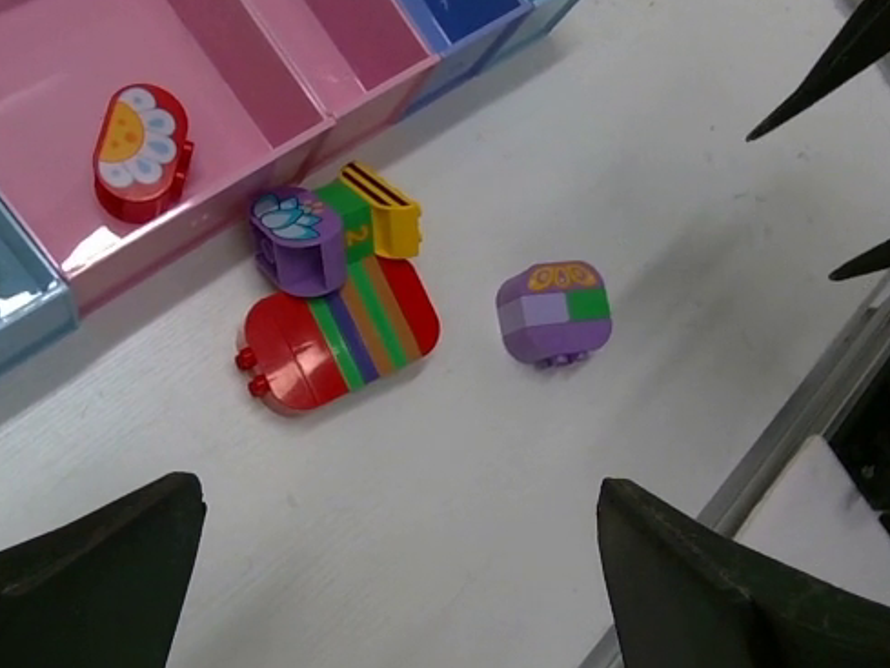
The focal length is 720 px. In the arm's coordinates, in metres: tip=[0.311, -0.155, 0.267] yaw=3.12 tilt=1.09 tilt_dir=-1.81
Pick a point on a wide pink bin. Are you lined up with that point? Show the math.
Wide pink bin: pixel (20, 55)
Spot straight below the gripper: (233, 515)
Gap right in the image ≈ -0.121 m
Gap up in the image ≈ 0.234 m
Image right, in the arm's axes = (cos(yaw), sin(yaw)) = (cos(3.12), sin(3.12)) = (-1.000, 0.022)
Image up, in the arm's axes = (-sin(yaw), cos(yaw)) = (-0.022, -1.000)
Move = gap right × image right + gap up × image up = -0.121 × (-1.000, 0.022) + 0.234 × (-0.022, -1.000) = (0.116, -0.237) m
Goal = tip + move = (0.311, -0.155) + (0.116, -0.237) = (0.427, -0.392) m
Length of the move = √(0.116² + (-0.237)²) = 0.264 m
Lined up (within 0.02 m)? 0.264 ≥ 0.02, so no
